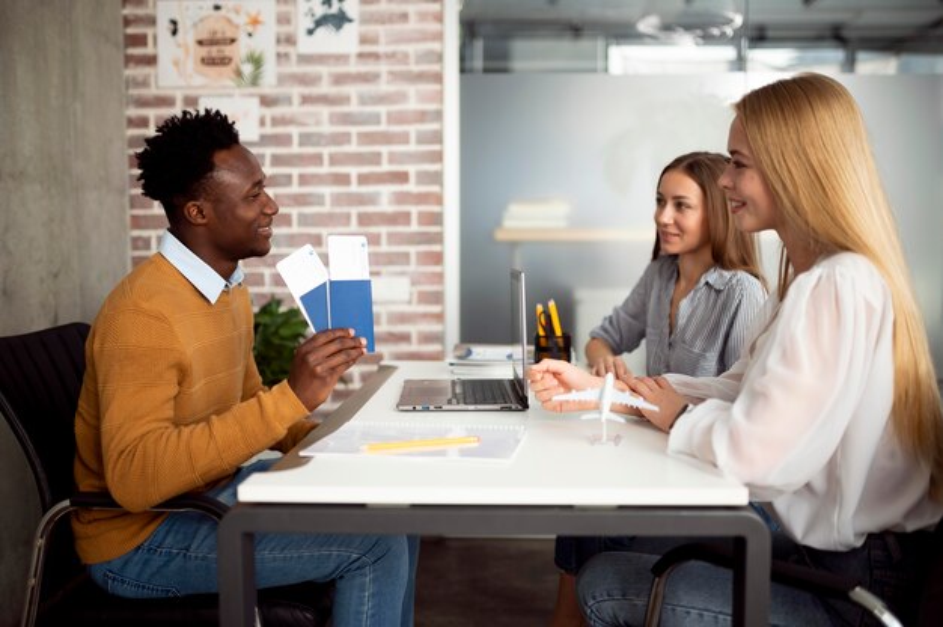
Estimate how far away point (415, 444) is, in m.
1.538
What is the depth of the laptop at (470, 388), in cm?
213.3
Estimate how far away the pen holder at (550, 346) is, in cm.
249.4
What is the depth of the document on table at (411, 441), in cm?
157.2
